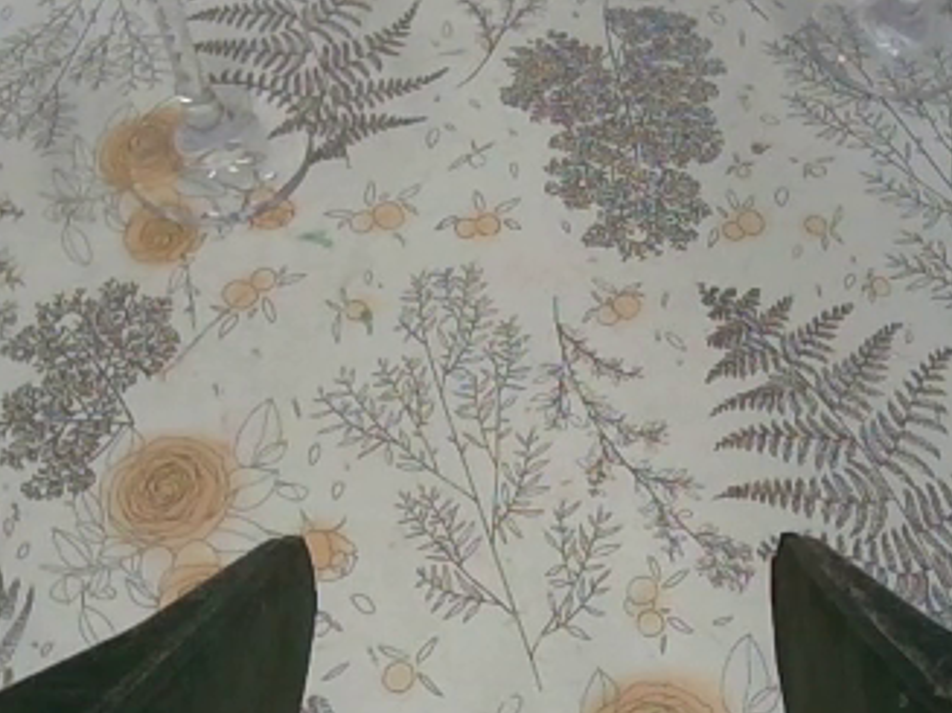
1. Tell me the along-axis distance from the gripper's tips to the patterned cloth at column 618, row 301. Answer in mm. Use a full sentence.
In the pointing direction, the distance still to close between the jaws and the patterned cloth at column 618, row 301 is 209mm.
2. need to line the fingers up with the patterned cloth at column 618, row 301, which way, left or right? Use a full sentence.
In this image, the patterned cloth at column 618, row 301 sits on the gripper's right.
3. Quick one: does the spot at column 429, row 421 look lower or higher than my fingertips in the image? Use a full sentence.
The spot at column 429, row 421 is higher in the image.
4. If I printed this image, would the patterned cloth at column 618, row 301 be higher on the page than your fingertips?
Yes.
